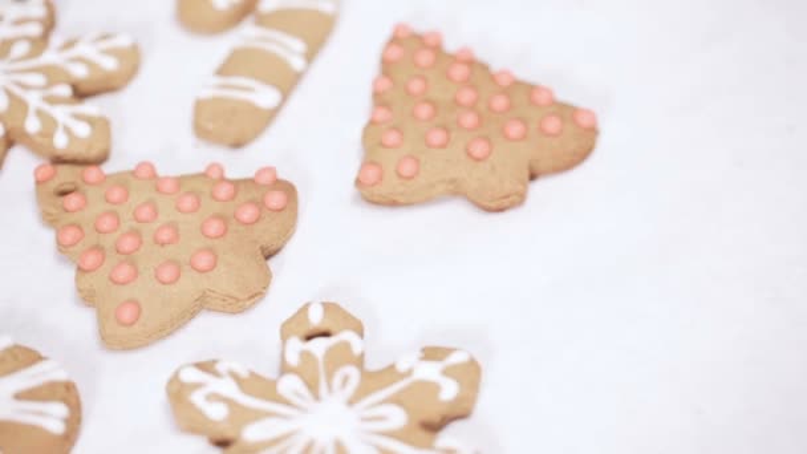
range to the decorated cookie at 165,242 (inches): 15
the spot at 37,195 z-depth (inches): 15
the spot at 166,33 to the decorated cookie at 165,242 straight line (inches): 3
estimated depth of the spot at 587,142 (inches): 15
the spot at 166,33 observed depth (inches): 17
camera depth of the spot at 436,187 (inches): 15
